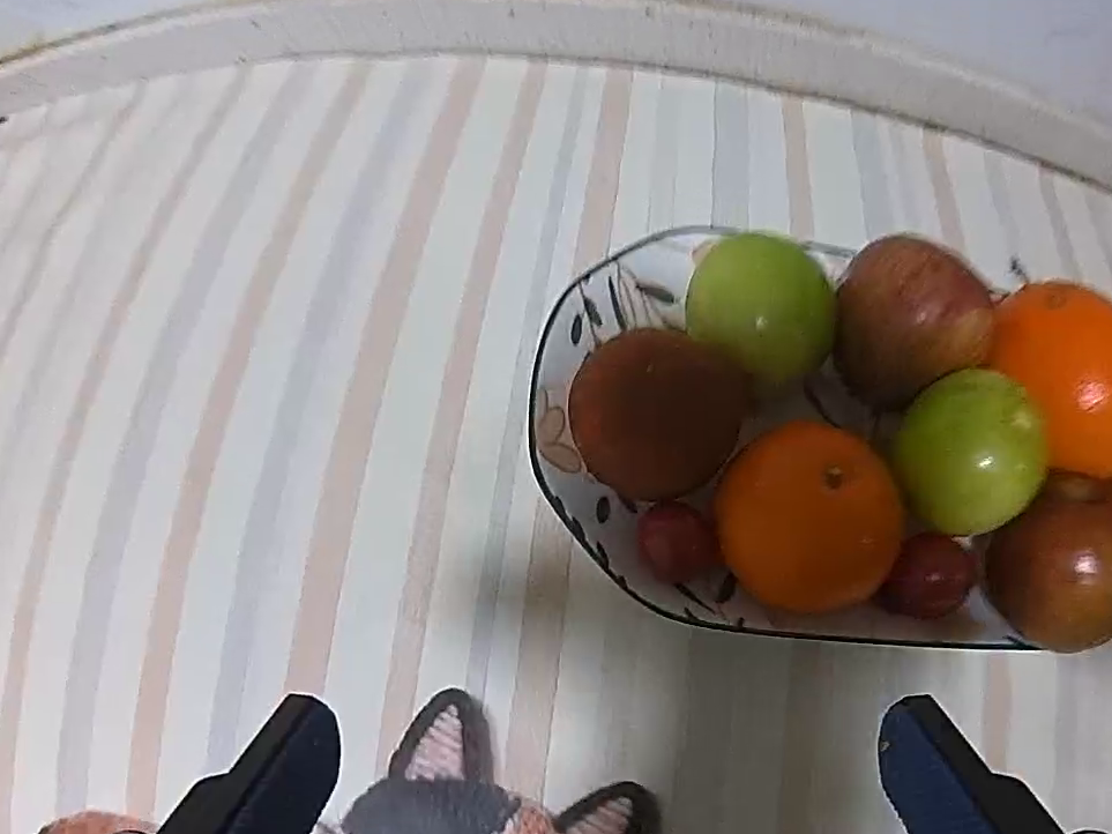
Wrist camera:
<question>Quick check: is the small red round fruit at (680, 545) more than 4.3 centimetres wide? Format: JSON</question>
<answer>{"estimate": false}</answer>
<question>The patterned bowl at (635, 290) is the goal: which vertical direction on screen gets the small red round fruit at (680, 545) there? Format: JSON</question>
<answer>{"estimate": "up"}</answer>
